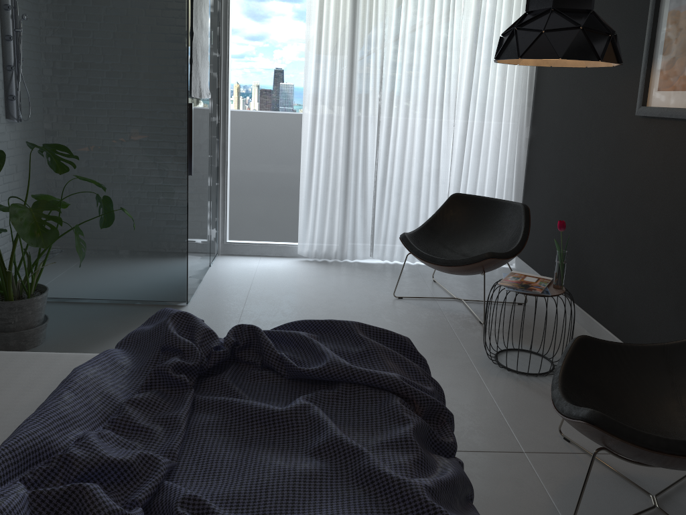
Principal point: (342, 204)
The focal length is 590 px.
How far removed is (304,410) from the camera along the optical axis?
1504mm

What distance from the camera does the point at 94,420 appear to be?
146 centimetres

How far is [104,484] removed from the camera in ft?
4.10

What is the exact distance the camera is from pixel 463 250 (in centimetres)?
419

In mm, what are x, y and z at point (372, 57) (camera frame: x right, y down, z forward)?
(234, -1157, 4654)

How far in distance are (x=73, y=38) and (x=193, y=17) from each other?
0.70 meters

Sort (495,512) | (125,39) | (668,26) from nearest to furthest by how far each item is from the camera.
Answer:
(495,512), (668,26), (125,39)

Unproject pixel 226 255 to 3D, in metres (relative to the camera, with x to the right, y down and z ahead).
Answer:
(-0.97, 0.43, 4.93)

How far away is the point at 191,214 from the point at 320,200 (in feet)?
4.39

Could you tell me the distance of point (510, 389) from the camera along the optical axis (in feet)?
9.45

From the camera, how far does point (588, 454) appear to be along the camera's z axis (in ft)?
7.76

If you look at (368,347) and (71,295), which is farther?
(71,295)

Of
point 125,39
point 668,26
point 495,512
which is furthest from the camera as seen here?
point 125,39

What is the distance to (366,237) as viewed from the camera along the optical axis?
16.1 ft

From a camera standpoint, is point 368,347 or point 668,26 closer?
point 368,347

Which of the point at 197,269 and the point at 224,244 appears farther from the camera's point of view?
the point at 224,244

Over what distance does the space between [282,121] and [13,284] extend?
242 centimetres

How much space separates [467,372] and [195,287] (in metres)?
1.93

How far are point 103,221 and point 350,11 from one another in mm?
2474

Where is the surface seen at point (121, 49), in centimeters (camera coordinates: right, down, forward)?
(-130, -91, 347)

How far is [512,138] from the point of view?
15.8 feet

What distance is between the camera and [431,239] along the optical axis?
4.24 m

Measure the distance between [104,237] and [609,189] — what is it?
3.07 m
